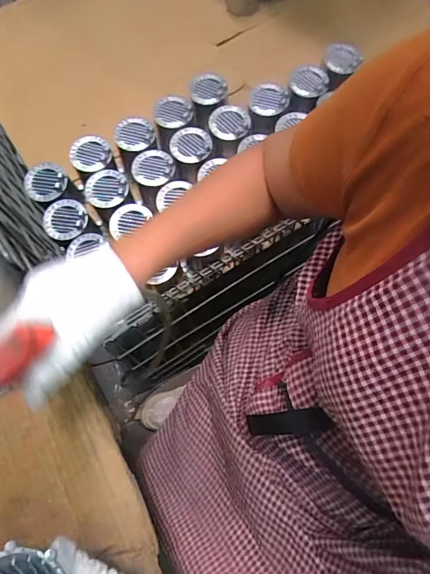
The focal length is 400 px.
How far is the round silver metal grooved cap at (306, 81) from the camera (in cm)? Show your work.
Edge pixels: (289, 81), (329, 81)
Real size ≈ 8.6 cm
Size in pixels = 329 − 289 = 40 px
Distance = focal length × real size / size in pixels = 400 × 8.6 / 40 = 86.0 cm
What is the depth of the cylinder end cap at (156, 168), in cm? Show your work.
Edge pixels: (130, 168), (176, 168)
Real size ≈ 9.4 cm
Size in pixels = 176 − 130 = 46 px
Distance = focal length × real size / size in pixels = 400 × 9.4 / 46 = 81.7 cm
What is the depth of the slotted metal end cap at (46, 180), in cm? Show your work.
Edge pixels: (24, 183), (68, 183)
Real size ≈ 9.1 cm
Size in pixels = 68 − 24 = 44 px
Distance = focal length × real size / size in pixels = 400 × 9.1 / 44 = 82.7 cm
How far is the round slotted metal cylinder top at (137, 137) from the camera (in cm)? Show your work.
Edge pixels: (114, 135), (156, 135)
Real size ≈ 9.1 cm
Size in pixels = 156 − 114 = 42 px
Distance = focal length × real size / size in pixels = 400 × 9.1 / 42 = 86.7 cm
